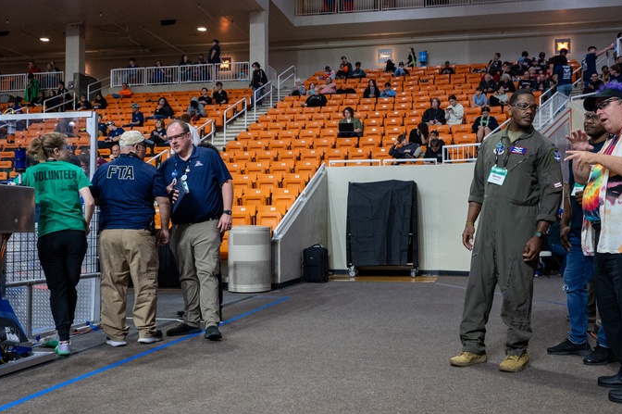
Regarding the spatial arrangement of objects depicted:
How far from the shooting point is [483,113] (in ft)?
36.8

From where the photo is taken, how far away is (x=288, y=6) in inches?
780

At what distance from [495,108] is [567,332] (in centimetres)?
890

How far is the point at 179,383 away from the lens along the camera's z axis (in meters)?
3.30

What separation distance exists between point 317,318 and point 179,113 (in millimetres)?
12428

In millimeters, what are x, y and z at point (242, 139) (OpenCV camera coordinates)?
(-1580, -1571, 13574)

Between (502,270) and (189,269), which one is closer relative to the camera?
(502,270)

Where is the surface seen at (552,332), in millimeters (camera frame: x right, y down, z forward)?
(1987, 1031, 4560)

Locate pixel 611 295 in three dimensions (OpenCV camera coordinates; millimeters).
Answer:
(1590, 471, 2904)

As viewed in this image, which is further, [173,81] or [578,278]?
[173,81]

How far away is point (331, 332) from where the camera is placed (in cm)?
471

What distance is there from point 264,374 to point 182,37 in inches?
762

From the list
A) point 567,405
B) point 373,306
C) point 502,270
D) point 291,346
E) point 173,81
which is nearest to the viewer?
point 567,405

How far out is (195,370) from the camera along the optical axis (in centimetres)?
359

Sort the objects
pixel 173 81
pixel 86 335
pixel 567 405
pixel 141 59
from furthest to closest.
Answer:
1. pixel 141 59
2. pixel 173 81
3. pixel 86 335
4. pixel 567 405

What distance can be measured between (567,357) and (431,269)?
19.5ft

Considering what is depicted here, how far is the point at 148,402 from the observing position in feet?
9.73

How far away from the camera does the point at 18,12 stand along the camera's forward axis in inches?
712

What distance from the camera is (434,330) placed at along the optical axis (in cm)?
471

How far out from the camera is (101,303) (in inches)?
195

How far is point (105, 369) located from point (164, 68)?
55.9 ft

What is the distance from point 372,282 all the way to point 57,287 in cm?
530

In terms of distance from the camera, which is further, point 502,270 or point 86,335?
point 86,335
